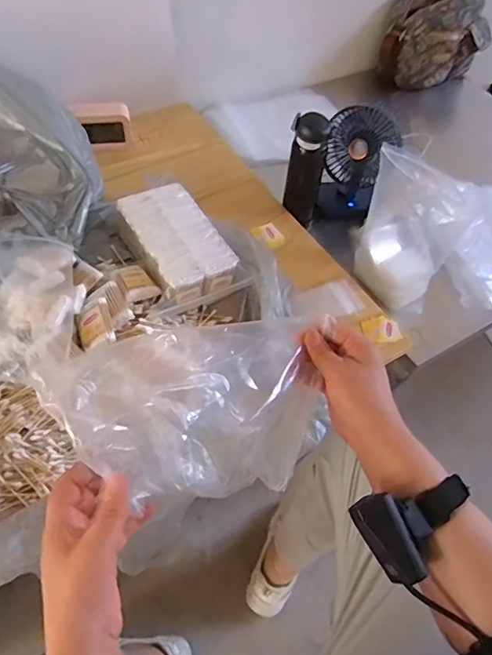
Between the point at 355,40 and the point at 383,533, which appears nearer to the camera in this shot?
the point at 383,533

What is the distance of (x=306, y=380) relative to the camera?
0.49 m

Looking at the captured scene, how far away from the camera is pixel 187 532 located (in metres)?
1.09

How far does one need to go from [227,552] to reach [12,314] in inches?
28.16

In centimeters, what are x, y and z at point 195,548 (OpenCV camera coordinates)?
(-11.0, 48.5, 107.7)

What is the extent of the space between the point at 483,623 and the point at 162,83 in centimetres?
122.0

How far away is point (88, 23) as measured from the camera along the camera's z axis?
3.645ft

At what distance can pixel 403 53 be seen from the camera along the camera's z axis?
54.84 inches

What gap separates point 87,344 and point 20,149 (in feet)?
1.24

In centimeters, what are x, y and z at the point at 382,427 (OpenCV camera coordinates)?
(12.1, 8.9, 43.9)

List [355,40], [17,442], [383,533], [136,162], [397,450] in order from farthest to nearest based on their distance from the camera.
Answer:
[355,40] → [136,162] → [17,442] → [397,450] → [383,533]

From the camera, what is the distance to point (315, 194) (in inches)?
39.96

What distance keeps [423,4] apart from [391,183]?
875mm

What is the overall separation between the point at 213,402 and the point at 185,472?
66mm

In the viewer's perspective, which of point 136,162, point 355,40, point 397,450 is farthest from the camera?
point 355,40

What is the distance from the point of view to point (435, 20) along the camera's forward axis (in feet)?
4.21

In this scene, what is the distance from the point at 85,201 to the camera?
0.80m

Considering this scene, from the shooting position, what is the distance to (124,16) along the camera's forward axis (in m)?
1.10

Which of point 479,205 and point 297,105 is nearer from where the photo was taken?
point 479,205

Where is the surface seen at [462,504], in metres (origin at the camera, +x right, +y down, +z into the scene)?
(0.182, 0.149, 0.412)

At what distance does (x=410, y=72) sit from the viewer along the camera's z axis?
143.7cm

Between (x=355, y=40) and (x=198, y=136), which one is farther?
(x=355, y=40)

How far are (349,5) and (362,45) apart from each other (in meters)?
0.12
